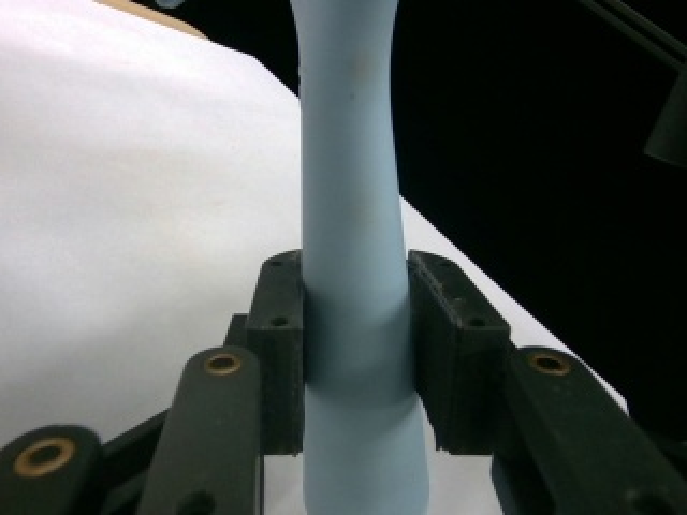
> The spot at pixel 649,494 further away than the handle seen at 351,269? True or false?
false
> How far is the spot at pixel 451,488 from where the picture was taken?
194 mm
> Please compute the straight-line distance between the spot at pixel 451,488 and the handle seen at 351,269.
148 mm
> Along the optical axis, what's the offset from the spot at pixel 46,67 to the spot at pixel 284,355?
-158 mm
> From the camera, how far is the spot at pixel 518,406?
66 mm
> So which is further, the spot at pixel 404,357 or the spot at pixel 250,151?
the spot at pixel 250,151
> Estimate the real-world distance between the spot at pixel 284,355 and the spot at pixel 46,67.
244 mm
